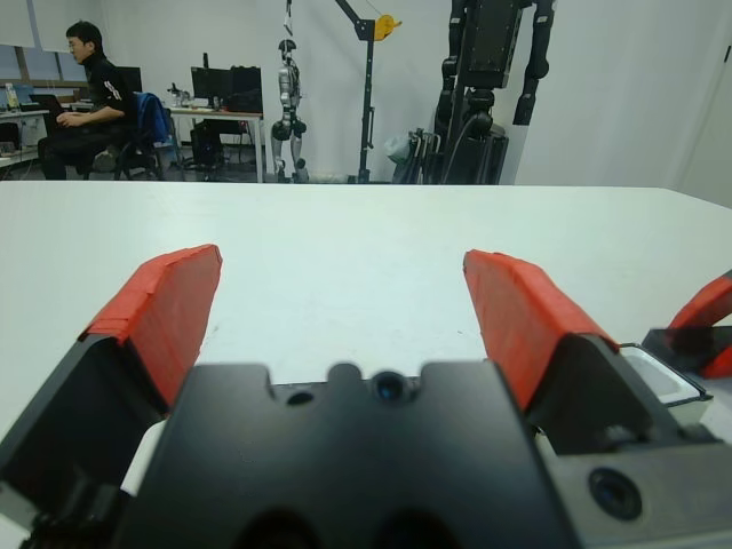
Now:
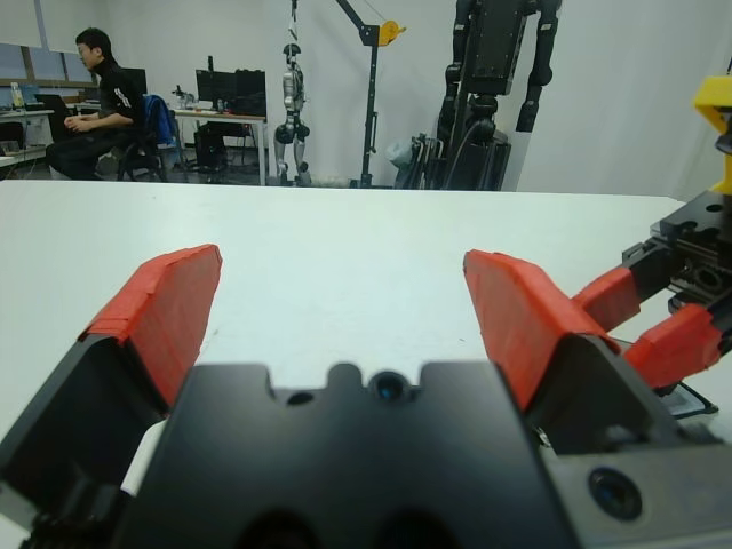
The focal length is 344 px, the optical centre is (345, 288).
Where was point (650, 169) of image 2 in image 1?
[648, 161]
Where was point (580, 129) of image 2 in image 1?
[577, 122]
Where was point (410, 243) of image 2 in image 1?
[408, 238]
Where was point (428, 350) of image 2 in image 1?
[427, 345]
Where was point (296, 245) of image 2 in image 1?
[295, 242]
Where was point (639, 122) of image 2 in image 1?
[637, 114]
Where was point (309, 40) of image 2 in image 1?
[304, 36]
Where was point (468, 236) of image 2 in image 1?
[466, 232]
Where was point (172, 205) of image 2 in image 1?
[169, 204]
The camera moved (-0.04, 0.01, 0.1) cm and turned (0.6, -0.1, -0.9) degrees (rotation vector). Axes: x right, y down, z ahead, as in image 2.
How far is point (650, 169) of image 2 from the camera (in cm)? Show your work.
Match in image 1: (648, 161)
Lens distortion: small
With the camera's turn undone = (648, 161) rotated by (-0.6, 0.1, 0.9) degrees = (650, 170)
Parallax in y = 170 − 169 = 1 px, too small to triangulate
Depth ≈ 241.4 cm
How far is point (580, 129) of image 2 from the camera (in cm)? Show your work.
Match in image 1: (577, 122)
Lens distortion: small
With the camera's turn undone = (577, 122) rotated by (-0.6, 0.1, 0.9) degrees = (579, 130)
Parallax in x = 579 − 580 = -1 px, too small to triangulate
Depth ≈ 232.1 cm
